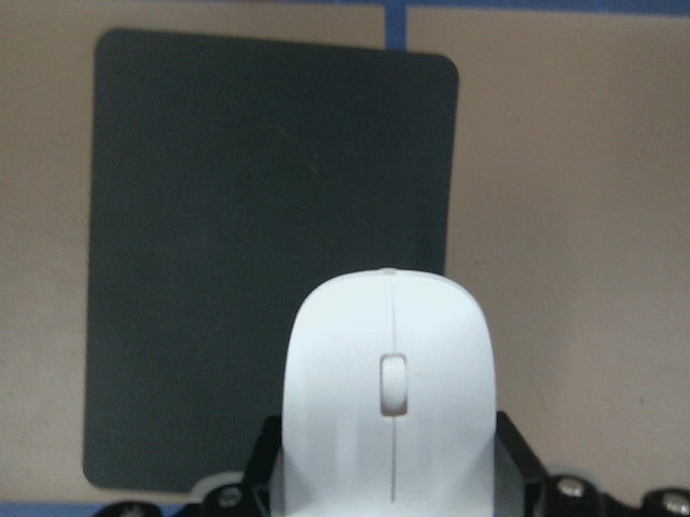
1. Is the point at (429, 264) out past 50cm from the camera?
No
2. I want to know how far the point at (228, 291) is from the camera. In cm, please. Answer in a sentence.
The camera is 23.0cm from the point at (228, 291).
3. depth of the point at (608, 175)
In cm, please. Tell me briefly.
Approximately 23.5cm.
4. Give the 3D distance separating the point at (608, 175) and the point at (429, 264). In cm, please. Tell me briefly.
approx 9.4cm
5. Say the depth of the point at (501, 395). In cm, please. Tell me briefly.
Depth: 23.9cm.
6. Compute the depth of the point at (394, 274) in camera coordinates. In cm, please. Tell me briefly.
Estimated at 15.7cm.
